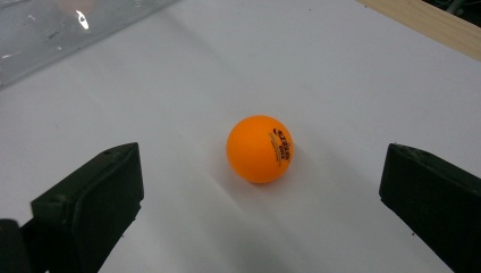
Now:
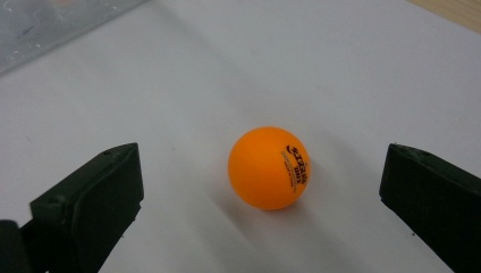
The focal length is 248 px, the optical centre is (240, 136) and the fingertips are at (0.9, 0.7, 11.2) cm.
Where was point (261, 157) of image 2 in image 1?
[252, 138]
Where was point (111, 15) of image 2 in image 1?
[126, 23]
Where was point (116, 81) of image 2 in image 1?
[129, 79]
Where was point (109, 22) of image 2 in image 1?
[123, 29]
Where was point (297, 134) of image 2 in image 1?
[283, 122]
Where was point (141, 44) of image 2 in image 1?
[151, 49]
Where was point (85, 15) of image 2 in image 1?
[103, 22]
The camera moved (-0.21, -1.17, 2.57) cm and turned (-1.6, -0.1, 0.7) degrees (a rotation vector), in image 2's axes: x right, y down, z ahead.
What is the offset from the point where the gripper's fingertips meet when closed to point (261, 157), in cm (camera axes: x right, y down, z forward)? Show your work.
Match in image 1: (252, 138)
Lens distortion: small
With the camera's turn undone = (252, 138) rotated by (1.6, 0.1, -0.7) degrees = (252, 131)
Parallax in y = 131 - 157 = -26 px
Pixels from centre = 131 - 136 = -5 px
Depth = (focal length * move down - pixels from centre * move ahead) / parallax = (248 * (-1.17) - (-5) * 2.57) / (-26) = (-290.16 - (-12.85)) / (-26) = -277.31 / (-26) = 10.7 cm
Right of the camera = (x - centre x) * depth / focal length = (261 - 240) * 10.7 / 248 = 0.9 cm
Down from the camera = (y - centre y) * depth / focal length = (157 - 136) * 10.7 / 248 = 0.9 cm
Offset = (right, down, depth) - fingertips = (0.9, 0.9, 10.7) - (0.9, 0.7, 11.2) = (0.0, 0.2, -0.5) cm
Would closing now pinch that exact spot? yes
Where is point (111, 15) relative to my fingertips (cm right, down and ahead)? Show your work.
Match in image 1: (126, 23)
Lens distortion: small, but the parallax is too slight for a reliable depth
Depth by eye ~ 20.9 cm
Right of the camera ~ -11.0 cm
Down from the camera ~ -10.3 cm
Offset = (right, down, depth) - fingertips = (-11.0, -10.3, 20.9) - (0.9, 0.7, 11.2) = (-11.9, -11.0, 9.7) cm
Would closing now pinch that exact spot? no
